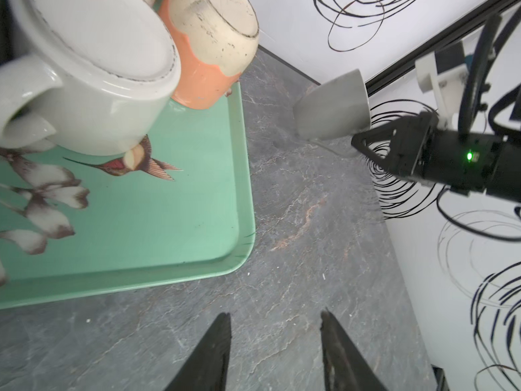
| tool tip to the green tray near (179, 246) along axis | 3.8 in |
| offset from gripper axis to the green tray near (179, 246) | left: 3.4 in, down: 1.7 in |
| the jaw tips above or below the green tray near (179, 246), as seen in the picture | below |
